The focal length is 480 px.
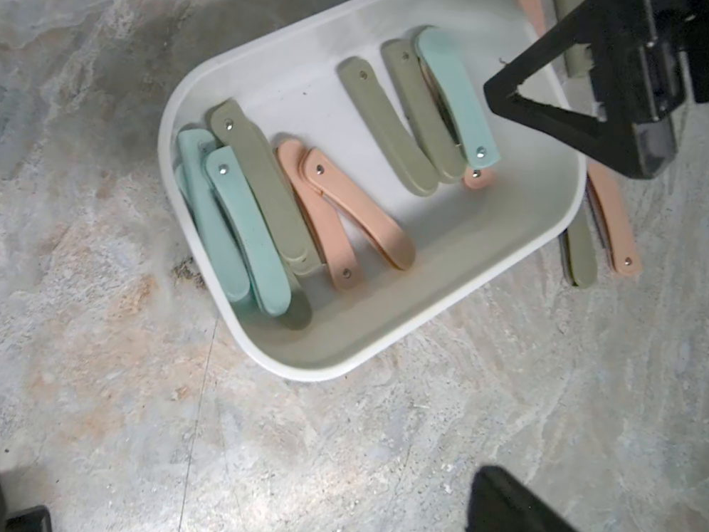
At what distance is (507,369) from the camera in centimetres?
38.2

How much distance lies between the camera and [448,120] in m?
0.357

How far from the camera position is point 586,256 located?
409 mm

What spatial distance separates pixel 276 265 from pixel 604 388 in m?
0.275

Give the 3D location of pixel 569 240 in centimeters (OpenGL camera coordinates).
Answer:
(14.9, 2.0, -40.3)

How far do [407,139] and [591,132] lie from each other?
0.124 metres

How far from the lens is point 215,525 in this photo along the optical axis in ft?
0.923

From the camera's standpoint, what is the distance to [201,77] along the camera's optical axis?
0.715 feet

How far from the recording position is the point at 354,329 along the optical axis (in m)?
0.281

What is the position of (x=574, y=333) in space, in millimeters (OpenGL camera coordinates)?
(152, -43, -411)

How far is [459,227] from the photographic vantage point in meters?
0.359

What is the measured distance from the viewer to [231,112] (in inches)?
10.60

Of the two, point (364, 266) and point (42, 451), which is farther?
point (364, 266)

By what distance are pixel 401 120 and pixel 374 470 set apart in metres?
0.217

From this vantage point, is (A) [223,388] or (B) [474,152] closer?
(A) [223,388]

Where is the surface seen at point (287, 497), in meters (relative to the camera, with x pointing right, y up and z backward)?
(-0.044, -0.130, -0.303)

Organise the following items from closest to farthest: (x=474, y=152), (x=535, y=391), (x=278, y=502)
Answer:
(x=278, y=502) < (x=474, y=152) < (x=535, y=391)

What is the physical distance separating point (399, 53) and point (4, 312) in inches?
11.61

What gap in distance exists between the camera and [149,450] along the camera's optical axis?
264 millimetres

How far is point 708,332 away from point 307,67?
1.256 ft

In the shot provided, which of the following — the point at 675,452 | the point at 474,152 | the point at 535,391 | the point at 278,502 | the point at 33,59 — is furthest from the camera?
the point at 675,452

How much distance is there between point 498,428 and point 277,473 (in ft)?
0.527

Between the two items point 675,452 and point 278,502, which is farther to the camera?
point 675,452
